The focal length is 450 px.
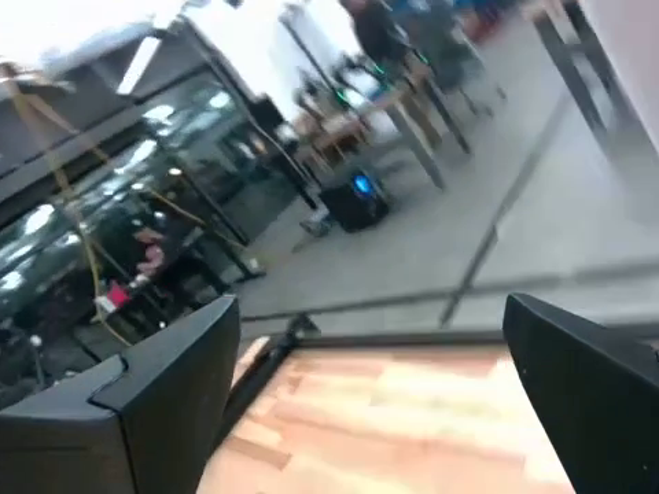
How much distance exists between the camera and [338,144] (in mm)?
3796

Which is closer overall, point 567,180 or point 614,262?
point 614,262

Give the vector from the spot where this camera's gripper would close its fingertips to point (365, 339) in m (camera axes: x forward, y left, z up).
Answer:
(0.597, -0.044, -0.128)

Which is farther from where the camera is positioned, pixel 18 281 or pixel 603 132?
pixel 18 281

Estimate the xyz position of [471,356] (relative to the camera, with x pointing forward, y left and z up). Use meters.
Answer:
(0.538, -0.173, -0.132)

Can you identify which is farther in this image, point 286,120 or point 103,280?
point 286,120

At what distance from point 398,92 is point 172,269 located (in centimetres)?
263.7

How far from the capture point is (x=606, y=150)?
8.196 ft

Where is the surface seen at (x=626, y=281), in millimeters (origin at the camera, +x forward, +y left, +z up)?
(1653, -1127, -133)

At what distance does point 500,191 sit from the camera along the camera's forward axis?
2925 millimetres

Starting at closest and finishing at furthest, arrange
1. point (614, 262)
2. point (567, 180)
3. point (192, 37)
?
point (614, 262) < point (567, 180) < point (192, 37)

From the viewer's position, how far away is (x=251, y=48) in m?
4.151

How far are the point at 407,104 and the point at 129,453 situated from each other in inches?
157.08

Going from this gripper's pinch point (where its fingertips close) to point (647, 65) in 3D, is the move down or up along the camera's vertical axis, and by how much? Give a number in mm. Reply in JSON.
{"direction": "up", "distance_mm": 104}

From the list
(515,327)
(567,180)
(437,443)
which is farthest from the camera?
(567,180)

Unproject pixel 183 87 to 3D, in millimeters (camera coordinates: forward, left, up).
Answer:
(4473, 1451, 1591)

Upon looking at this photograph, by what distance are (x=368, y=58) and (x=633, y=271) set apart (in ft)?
8.495

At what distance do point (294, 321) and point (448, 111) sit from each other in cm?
339.5

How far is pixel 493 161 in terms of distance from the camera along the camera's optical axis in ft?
11.183

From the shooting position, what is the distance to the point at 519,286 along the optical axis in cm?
203.2

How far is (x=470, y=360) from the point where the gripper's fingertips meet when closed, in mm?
469

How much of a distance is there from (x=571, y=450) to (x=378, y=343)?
24.13 inches

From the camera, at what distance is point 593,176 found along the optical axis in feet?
7.781

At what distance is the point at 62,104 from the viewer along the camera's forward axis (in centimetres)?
404.6

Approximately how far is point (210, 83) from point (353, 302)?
2942 mm

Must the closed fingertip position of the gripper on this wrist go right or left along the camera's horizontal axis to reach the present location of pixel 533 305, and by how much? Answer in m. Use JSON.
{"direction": "right", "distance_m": 0.030}

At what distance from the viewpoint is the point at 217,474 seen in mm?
685
